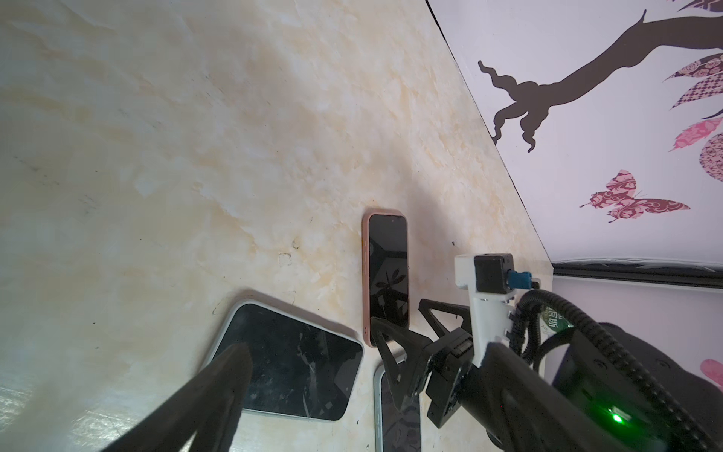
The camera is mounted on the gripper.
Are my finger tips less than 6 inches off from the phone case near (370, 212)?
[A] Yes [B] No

[B] No

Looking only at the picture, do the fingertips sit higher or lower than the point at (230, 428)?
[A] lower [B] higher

[B] higher

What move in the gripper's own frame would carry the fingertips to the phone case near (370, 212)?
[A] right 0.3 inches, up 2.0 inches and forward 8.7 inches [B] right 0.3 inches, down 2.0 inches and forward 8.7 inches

[B] right 0.3 inches, down 2.0 inches and forward 8.7 inches

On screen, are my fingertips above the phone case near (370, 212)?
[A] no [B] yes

[A] no

